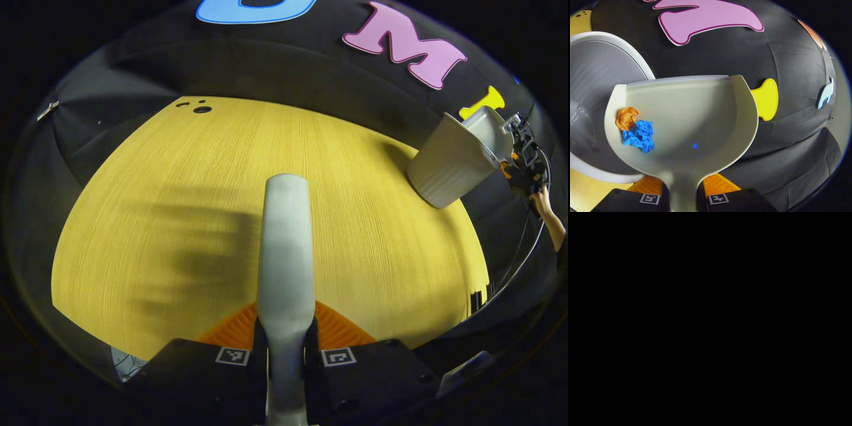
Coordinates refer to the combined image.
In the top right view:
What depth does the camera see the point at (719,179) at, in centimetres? 10 cm.
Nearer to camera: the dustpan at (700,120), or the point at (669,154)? The point at (669,154).
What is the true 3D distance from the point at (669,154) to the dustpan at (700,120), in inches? 3 in.
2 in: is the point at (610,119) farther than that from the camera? Yes.
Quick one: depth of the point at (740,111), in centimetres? 18 cm.
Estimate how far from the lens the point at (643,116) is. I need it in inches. 6 in.
